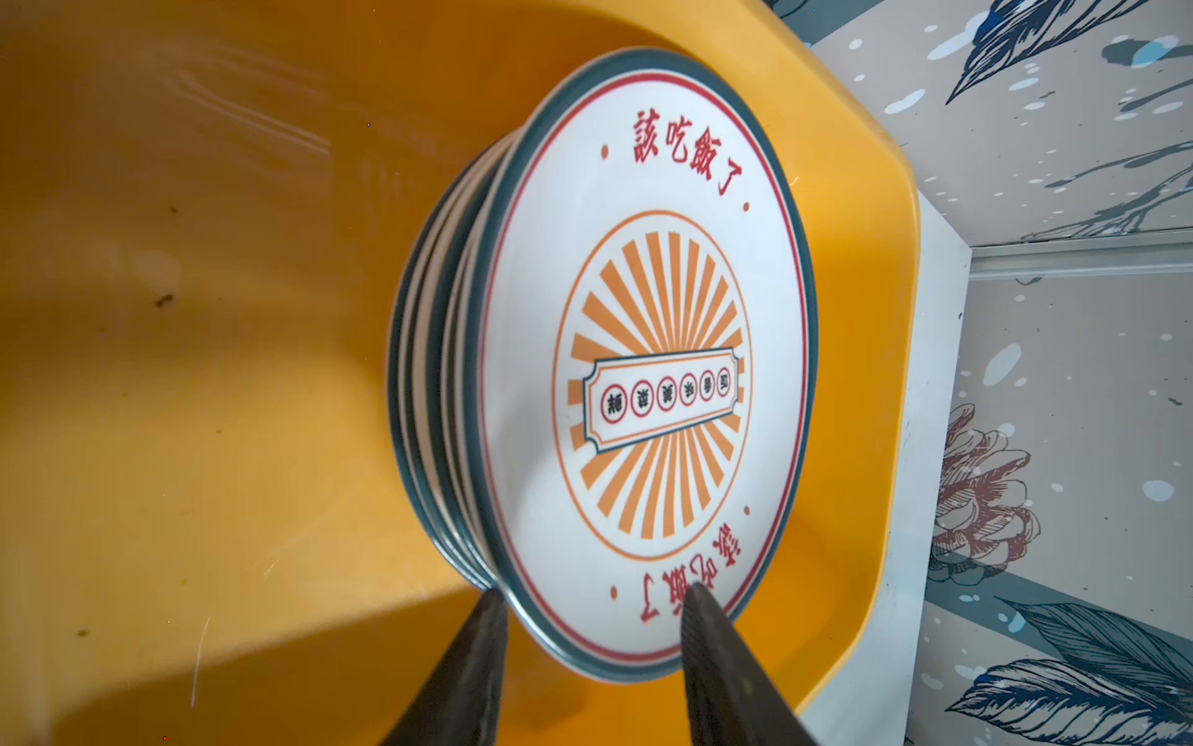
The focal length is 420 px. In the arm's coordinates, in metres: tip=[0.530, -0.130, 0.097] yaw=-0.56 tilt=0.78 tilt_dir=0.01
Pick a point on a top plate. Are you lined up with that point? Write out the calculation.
Top plate: pixel (645, 361)
Going straight down, the gripper lands at: (537, 565)
Error right in the image ≈ 0.049 m
Error up in the image ≈ 0.047 m
Image right, in the arm's axes = (cos(yaw), sin(yaw)) = (cos(-0.56), sin(-0.56)) = (0.847, -0.531)
Image up, in the arm's axes = (-sin(yaw), cos(yaw)) = (0.531, 0.847)
Move = error right * image right + error up * image up = 0.049 * (0.847, -0.531) + 0.047 * (0.531, 0.847) = (0.066, 0.014) m
New position = tip + move = (0.530, -0.130) + (0.066, 0.014) = (0.596, -0.116) m
Length of the move = sqrt(0.066^2 + 0.014^2) = 0.067 m
Lined up (within 0.02 m)? 0.067 >= 0.02, so no
